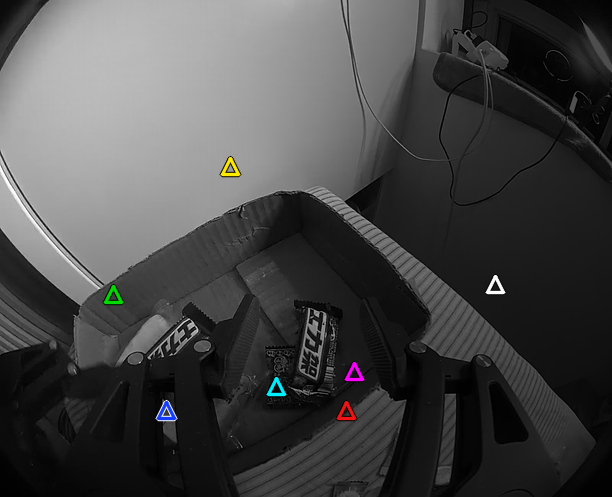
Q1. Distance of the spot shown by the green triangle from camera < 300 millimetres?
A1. yes

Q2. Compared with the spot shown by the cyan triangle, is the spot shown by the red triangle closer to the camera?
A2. yes

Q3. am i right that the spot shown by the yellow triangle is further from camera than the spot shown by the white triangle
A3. no

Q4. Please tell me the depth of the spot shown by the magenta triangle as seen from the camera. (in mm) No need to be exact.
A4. 169 millimetres

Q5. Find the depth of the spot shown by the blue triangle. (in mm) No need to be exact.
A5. 105 millimetres

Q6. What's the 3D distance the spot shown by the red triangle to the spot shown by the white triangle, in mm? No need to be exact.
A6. 578 millimetres

